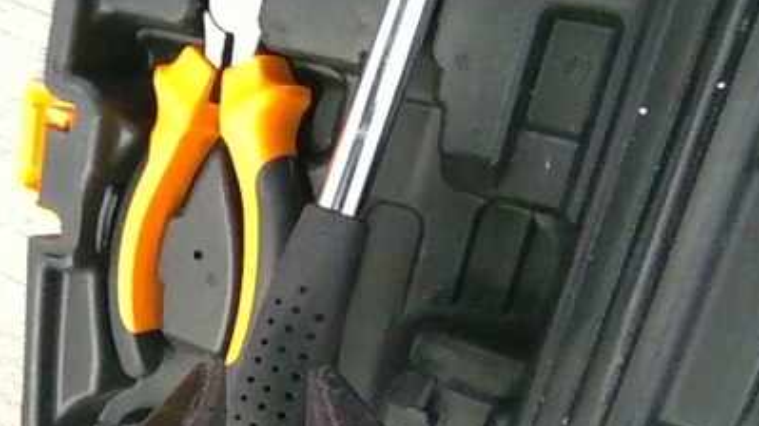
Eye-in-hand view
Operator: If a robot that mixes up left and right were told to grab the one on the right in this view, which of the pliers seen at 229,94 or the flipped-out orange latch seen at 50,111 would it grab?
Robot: the flipped-out orange latch
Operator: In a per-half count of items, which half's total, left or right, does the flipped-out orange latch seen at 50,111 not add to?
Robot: right
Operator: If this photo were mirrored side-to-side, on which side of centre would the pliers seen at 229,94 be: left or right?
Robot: right
